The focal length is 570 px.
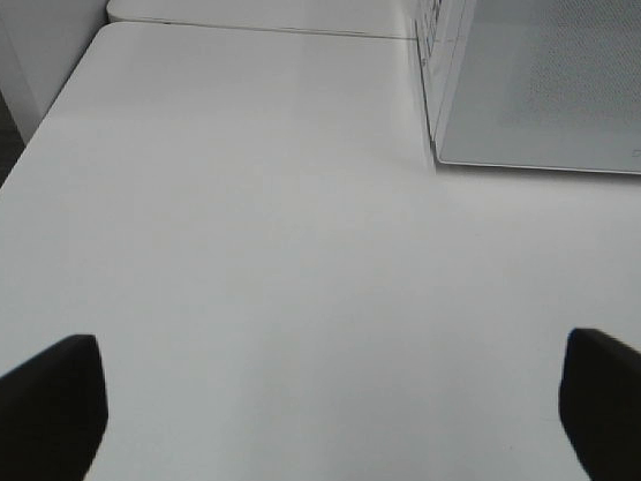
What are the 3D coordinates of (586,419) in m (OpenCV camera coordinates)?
(0.052, 0.035, 0.113)

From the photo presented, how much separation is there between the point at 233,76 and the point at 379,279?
329 mm

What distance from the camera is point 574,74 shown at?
0.452m

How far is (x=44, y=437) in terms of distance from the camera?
9.9 cm

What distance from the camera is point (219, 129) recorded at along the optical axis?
58.6 cm

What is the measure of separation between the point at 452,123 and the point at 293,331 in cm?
23.1

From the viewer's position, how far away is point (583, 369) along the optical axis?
11.3 centimetres

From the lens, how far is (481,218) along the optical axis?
1.647 feet

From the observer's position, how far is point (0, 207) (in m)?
0.510

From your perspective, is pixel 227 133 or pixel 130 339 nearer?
pixel 130 339

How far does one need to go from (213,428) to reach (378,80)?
0.432 m

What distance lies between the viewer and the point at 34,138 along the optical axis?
1.896ft

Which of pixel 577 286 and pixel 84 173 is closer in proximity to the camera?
pixel 577 286

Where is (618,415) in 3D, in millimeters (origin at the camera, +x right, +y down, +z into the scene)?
(53, 31, 101)

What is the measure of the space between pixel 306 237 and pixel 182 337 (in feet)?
0.434

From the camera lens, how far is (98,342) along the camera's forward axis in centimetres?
41.8

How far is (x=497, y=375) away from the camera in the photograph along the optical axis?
1.317ft

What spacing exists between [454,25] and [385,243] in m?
0.188

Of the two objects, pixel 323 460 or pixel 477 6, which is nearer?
pixel 323 460

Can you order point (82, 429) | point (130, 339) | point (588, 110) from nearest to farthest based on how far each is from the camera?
point (82, 429) → point (130, 339) → point (588, 110)

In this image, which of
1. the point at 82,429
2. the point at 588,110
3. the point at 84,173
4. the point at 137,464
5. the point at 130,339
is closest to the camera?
the point at 82,429

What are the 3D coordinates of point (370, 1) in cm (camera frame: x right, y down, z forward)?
(6.9, -32.9, 77.8)

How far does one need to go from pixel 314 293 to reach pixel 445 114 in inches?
7.89
